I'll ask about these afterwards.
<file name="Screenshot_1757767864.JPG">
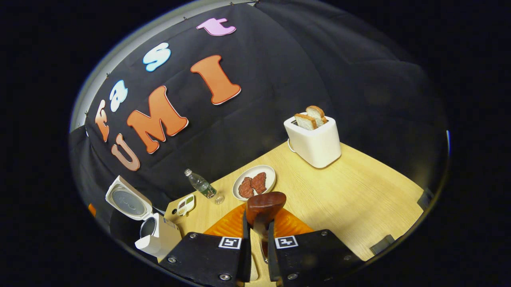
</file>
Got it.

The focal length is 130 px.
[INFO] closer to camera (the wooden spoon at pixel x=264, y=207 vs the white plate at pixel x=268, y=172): The wooden spoon
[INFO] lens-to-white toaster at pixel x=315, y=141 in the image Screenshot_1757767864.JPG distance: 33.0 cm
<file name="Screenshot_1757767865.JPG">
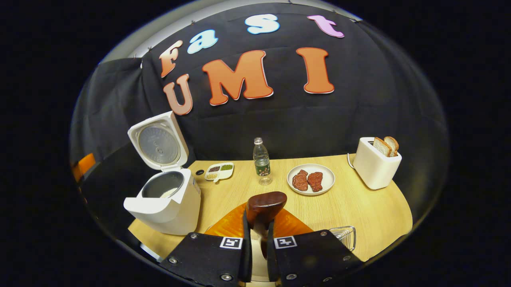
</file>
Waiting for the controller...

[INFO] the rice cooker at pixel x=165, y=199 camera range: 22.9 cm
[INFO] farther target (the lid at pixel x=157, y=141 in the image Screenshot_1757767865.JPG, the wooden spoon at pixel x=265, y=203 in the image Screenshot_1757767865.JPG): The lid
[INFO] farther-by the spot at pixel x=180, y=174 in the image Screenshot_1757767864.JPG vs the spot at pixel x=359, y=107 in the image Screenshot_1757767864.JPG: 21.7 cm
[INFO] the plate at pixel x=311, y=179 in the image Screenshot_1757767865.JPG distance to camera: 46.3 cm
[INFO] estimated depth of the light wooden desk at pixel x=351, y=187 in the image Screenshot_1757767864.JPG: 26.6 cm
